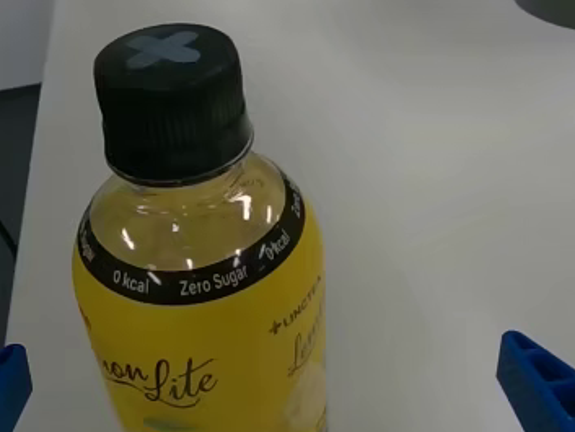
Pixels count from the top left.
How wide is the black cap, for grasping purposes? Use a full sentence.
Edge to edge, the black cap spans 3 cm.
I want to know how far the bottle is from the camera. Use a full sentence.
Looking through the camera, the bottle is about 13 cm away.
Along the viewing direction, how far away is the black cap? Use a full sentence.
The black cap sits 12 cm from the camera.
